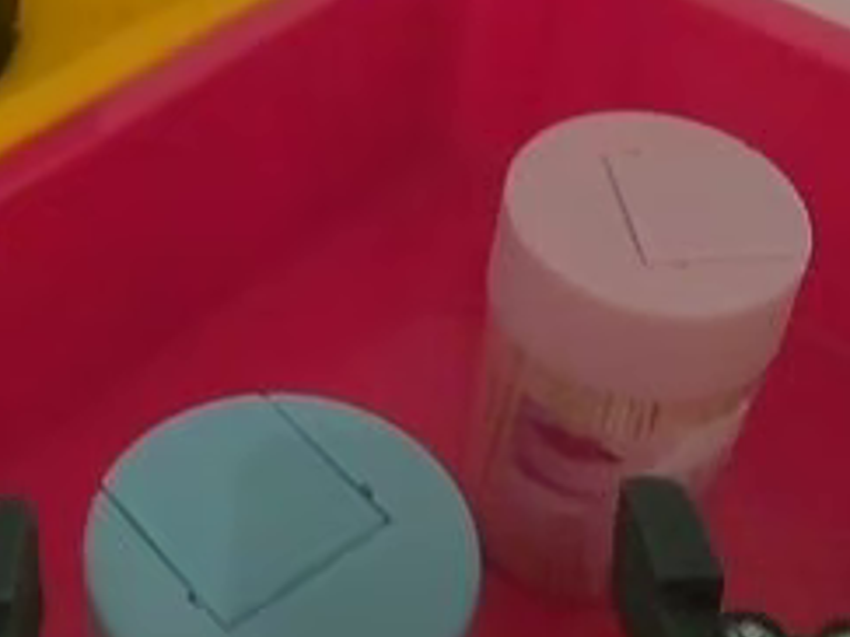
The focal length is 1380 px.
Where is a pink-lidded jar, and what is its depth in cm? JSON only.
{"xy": [648, 306], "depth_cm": 20.3}
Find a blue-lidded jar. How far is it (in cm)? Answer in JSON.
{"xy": [281, 575], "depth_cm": 16.4}
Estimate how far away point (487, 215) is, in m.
0.329
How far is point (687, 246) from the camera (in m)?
0.212
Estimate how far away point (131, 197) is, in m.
0.267
